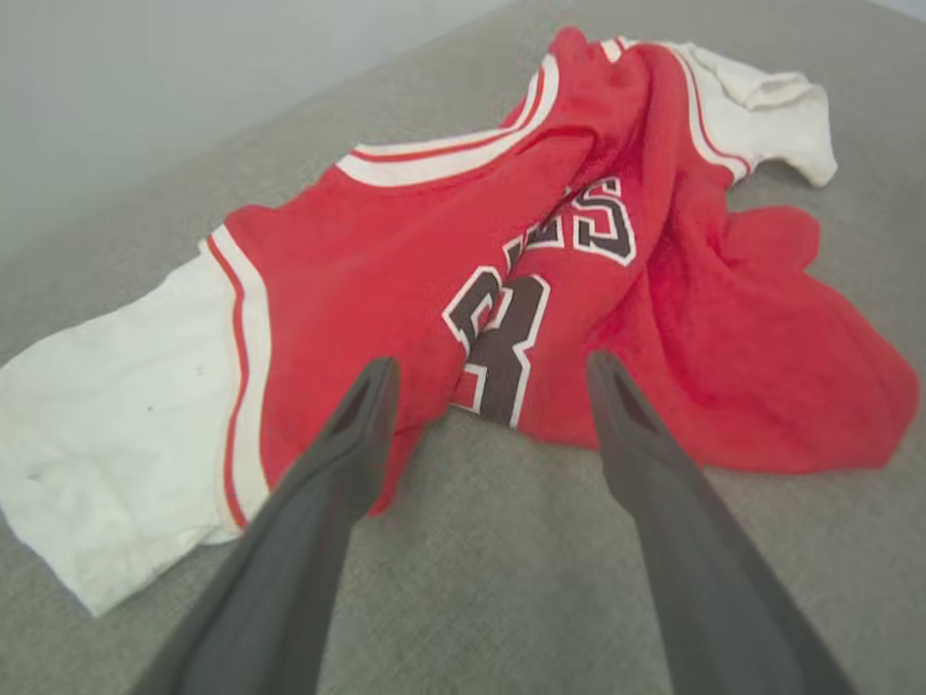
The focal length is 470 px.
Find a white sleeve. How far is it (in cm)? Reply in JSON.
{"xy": [91, 428], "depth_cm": 17.9}
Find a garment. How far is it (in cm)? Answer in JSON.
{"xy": [490, 252], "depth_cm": 17.2}
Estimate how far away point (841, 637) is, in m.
0.148
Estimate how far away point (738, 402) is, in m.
0.164
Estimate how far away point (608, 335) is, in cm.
17.5
